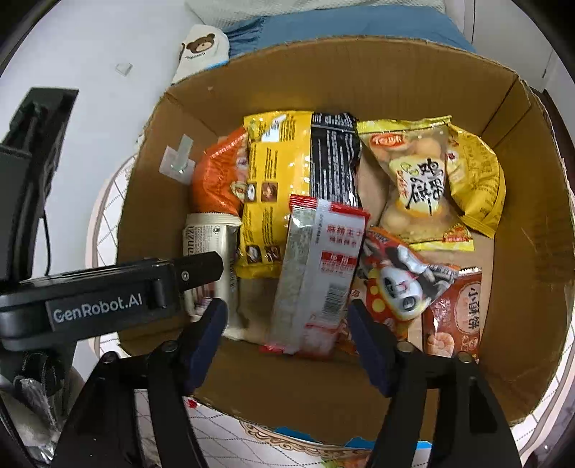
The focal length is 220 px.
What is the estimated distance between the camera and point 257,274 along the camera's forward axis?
0.198 meters

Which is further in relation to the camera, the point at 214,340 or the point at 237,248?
the point at 237,248

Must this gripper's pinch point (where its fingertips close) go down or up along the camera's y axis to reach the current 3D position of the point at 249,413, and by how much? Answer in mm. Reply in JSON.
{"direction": "down", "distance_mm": 59}

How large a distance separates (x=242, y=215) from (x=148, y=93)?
104.3cm

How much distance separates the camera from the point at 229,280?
207mm

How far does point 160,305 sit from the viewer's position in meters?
0.085

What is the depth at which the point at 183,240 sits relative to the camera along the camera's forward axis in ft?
0.728

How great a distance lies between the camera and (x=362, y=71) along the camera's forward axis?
0.388 feet

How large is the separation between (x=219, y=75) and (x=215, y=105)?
0.133ft

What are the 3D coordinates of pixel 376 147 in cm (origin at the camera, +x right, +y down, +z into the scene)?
(7.5, -8.1, 16.0)

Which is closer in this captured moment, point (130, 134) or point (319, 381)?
point (319, 381)

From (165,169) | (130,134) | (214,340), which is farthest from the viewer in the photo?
(130,134)

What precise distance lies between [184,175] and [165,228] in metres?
0.062

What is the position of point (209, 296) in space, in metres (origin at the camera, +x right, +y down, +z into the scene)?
(-0.076, 0.051, 0.205)

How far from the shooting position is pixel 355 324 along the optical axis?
3.85 inches

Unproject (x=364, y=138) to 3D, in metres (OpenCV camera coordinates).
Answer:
(0.067, -0.092, 0.165)

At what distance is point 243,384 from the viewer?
129 mm

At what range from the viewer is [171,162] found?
199 mm

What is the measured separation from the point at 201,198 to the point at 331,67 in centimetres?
16.6

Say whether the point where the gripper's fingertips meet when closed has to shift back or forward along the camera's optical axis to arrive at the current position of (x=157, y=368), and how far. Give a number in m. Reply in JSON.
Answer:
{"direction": "back", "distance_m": 0.068}

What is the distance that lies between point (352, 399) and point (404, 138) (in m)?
0.200

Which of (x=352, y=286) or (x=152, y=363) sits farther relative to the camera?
(x=352, y=286)

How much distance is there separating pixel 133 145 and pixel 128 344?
0.943 m

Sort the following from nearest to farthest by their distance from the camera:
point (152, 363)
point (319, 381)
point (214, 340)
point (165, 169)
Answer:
point (152, 363), point (214, 340), point (319, 381), point (165, 169)

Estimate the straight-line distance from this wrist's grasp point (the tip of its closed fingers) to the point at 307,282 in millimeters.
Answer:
43

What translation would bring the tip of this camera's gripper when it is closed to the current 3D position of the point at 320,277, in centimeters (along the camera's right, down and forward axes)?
(2.4, -1.2, 3.6)

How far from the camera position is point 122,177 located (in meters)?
0.307
